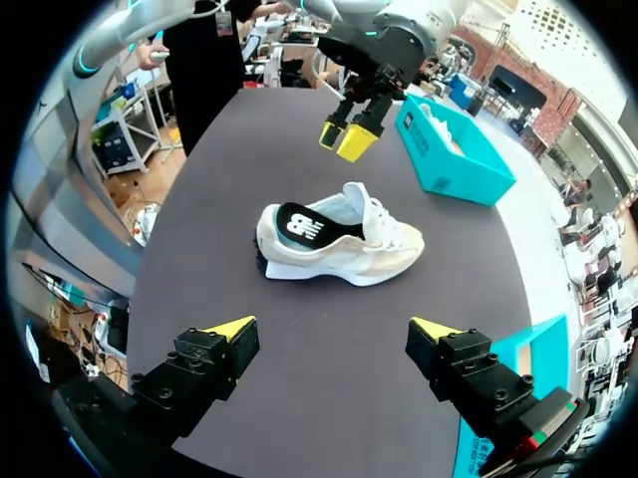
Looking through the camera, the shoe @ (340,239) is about 260 mm away.
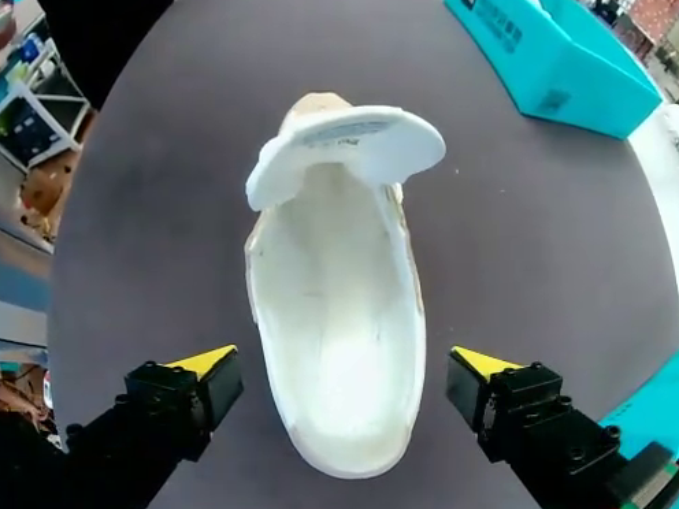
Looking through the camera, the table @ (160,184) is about 265 mm away.
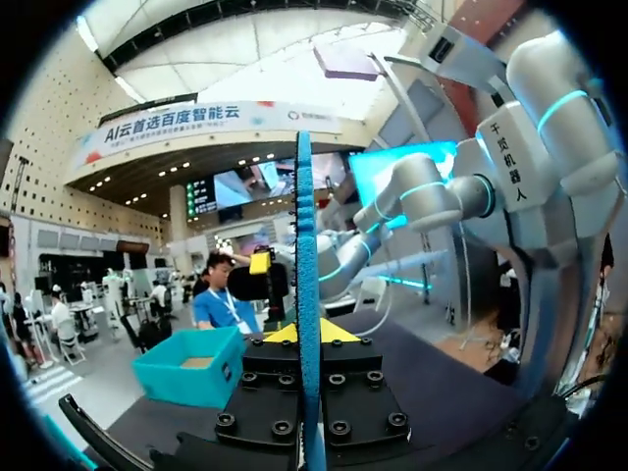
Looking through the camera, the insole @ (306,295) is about 71 mm away.
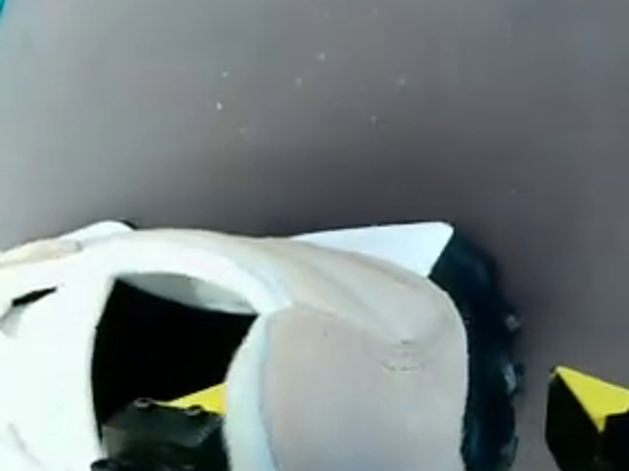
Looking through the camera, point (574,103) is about 147 mm away.
